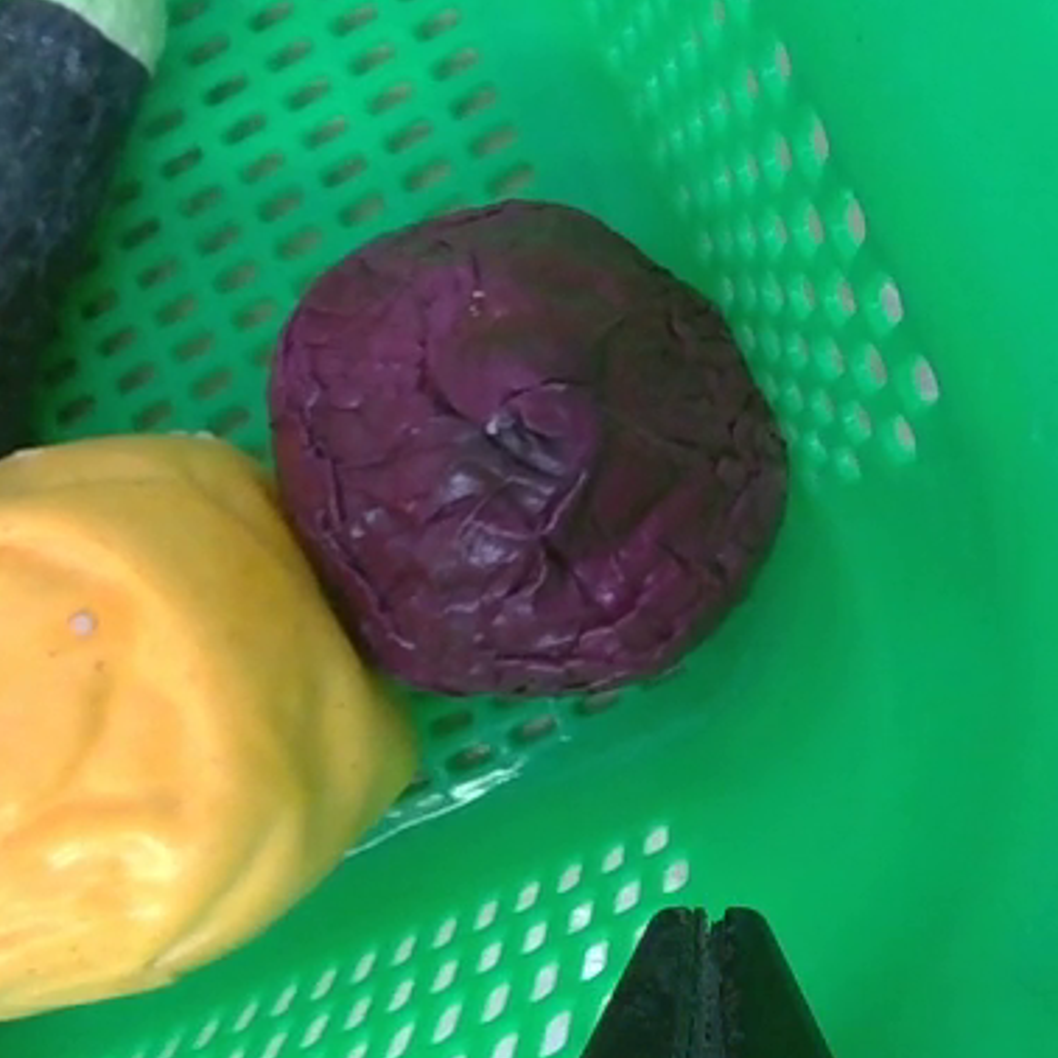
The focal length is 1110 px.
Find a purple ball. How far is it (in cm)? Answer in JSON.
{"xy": [527, 449], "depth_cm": 12.1}
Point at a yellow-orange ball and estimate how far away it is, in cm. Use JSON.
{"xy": [60, 745], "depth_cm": 11.6}
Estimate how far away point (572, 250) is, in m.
0.130
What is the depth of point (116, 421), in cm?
17.0
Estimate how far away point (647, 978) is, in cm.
7.5
